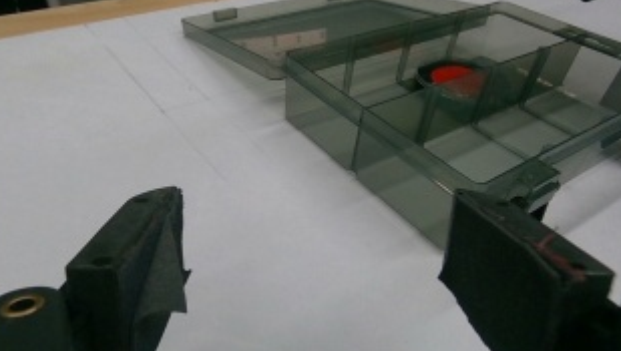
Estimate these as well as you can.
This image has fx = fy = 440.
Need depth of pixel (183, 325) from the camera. ~0.153 metres
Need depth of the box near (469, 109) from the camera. ~0.265 metres
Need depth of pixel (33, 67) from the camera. ~0.286 metres
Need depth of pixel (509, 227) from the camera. ~0.082 metres
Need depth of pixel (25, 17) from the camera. ~0.384 metres
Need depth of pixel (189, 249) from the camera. ~0.180 metres
